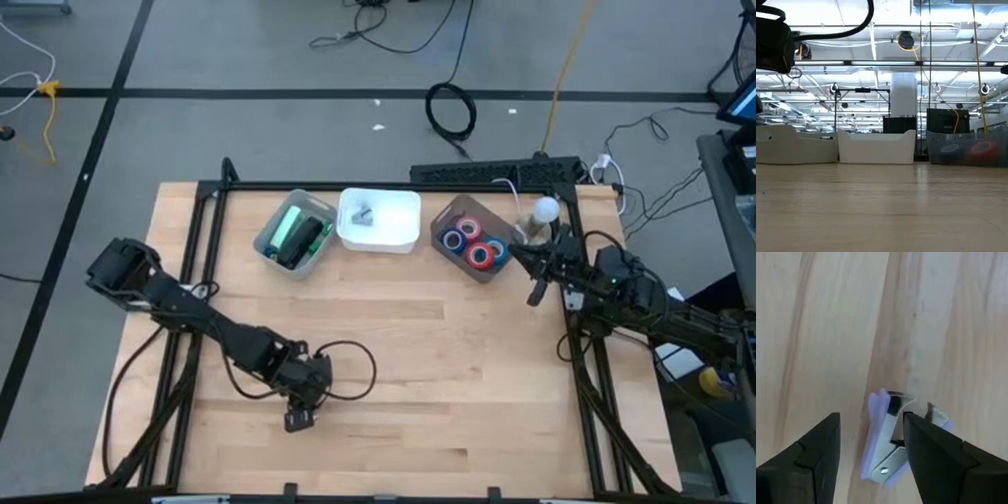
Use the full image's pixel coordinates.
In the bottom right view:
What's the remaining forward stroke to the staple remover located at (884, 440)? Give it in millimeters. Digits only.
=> 9
